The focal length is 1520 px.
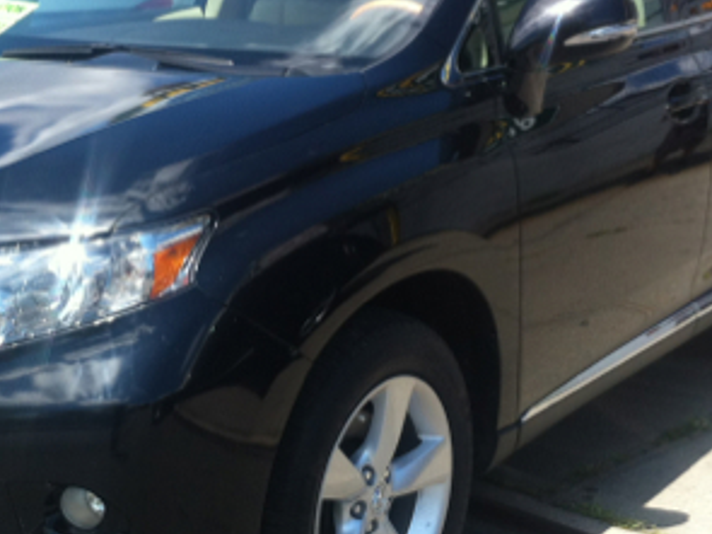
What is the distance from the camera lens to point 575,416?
16.8 ft

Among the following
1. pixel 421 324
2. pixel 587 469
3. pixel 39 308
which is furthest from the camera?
pixel 587 469

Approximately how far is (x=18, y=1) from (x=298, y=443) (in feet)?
6.42

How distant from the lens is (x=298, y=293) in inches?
114

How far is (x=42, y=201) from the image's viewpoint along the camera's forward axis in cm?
284

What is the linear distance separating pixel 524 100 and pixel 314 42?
0.52m

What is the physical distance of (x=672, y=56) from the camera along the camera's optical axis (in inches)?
173

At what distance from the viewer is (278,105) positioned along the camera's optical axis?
125 inches

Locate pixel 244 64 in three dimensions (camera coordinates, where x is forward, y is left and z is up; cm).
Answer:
(355, 26, 48)

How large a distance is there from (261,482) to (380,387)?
0.40 m

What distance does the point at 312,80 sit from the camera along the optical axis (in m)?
3.31

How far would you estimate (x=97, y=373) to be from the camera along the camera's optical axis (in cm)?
268

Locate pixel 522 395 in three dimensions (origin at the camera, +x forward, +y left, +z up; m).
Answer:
(3.76, -0.40, -0.31)

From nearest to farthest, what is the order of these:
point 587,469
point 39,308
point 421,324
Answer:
point 39,308 < point 421,324 < point 587,469

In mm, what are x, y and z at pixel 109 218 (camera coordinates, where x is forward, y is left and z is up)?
(2799, 459, 90)

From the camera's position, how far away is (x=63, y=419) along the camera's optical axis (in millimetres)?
2678

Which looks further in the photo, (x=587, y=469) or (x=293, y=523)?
(x=587, y=469)

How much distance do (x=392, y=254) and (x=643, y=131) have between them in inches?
51.4

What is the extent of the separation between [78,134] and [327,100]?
0.54 m

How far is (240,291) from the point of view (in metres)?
2.80

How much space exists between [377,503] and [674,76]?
173 centimetres

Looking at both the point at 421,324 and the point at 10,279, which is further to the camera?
the point at 421,324
